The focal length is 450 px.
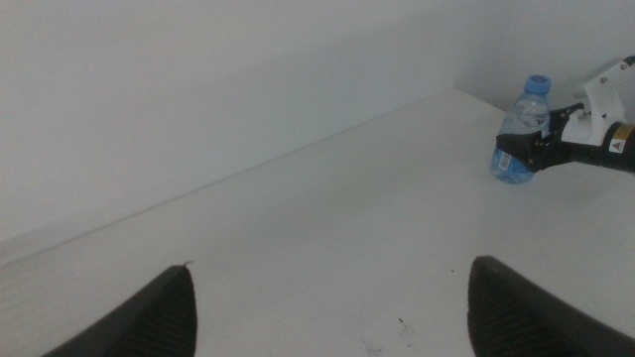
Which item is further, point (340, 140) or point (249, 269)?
point (340, 140)

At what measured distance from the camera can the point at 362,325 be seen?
1.672ft

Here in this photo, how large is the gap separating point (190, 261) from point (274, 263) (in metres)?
0.113

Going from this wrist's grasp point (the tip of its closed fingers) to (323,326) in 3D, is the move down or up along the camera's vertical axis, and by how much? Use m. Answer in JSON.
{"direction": "down", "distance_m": 0.137}

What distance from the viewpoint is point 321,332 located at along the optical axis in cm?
50.5

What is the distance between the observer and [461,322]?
507 millimetres

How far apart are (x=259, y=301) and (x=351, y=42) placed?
432 mm

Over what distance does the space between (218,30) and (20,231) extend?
1.226ft

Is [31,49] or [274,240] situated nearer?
[31,49]

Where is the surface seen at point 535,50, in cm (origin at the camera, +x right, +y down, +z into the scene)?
(43.7, -26.9, 92.5)

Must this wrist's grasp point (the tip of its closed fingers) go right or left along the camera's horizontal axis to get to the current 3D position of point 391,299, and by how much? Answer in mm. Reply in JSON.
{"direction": "right", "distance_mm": 79}

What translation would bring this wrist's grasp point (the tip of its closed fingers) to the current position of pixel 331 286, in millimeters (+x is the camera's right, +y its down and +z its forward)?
(8, 102, 436)

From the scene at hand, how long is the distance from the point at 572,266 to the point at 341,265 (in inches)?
11.34

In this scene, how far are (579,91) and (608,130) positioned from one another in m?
0.057

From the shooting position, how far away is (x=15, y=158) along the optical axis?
541 millimetres

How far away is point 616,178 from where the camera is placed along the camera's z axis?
689 mm

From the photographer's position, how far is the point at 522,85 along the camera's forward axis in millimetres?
988

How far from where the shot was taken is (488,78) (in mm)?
997

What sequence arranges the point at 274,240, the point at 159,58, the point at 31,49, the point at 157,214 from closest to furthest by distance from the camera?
1. the point at 31,49
2. the point at 159,58
3. the point at 274,240
4. the point at 157,214

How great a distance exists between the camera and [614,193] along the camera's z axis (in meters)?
0.664

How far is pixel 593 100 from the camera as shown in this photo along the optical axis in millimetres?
539

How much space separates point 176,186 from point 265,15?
11.42 inches

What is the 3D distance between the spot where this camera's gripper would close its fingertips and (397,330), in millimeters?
417

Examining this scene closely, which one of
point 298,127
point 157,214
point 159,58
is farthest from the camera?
point 298,127

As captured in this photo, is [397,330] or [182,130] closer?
[397,330]

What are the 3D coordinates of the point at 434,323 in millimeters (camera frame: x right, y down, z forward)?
(126, 161, 508)

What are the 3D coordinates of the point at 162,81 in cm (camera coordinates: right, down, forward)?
(-21.0, -13.0, 59.0)
